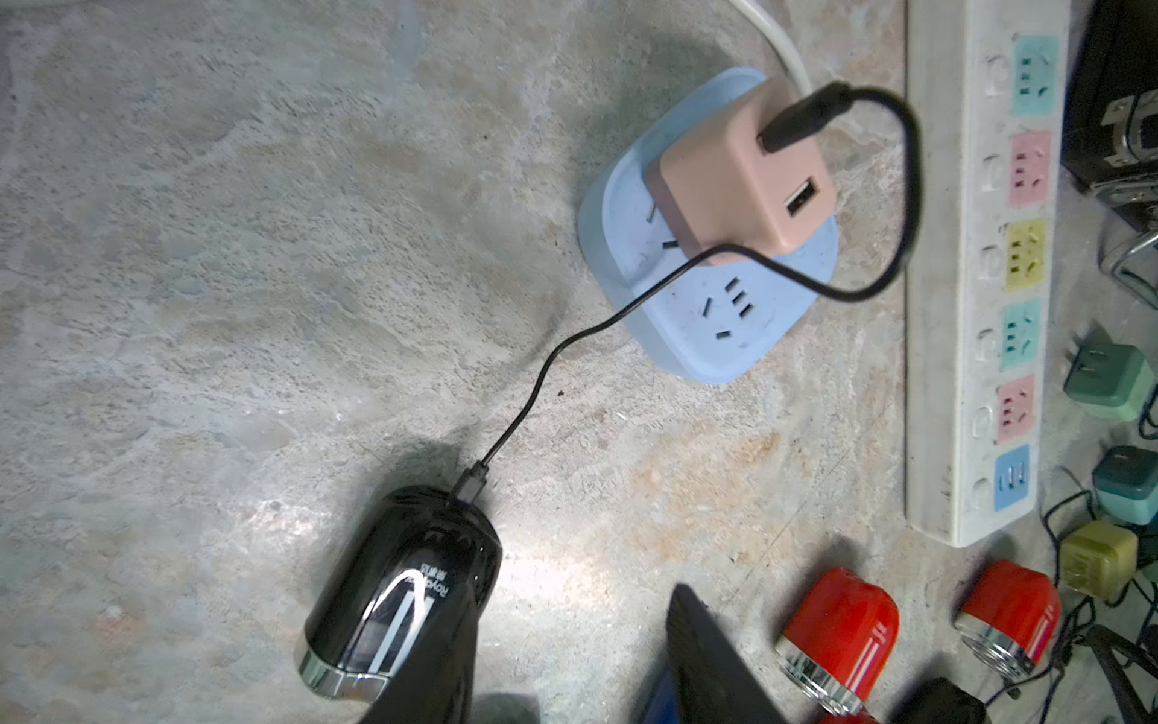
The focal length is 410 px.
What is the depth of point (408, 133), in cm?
14.7
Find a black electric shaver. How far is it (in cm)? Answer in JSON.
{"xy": [424, 546], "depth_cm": 13.9}
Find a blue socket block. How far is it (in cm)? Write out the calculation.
Location: (1011, 489)
Endpoints: (1012, 450), (1012, 504)
Size in the image = 504 - 450 = 54 px
Real size ≈ 3.3 cm
Depth = focal length · real size / size in the image = 410 · 3.3 / 54 = 25.1 cm
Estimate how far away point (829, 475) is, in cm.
23.9
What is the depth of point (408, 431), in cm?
16.0
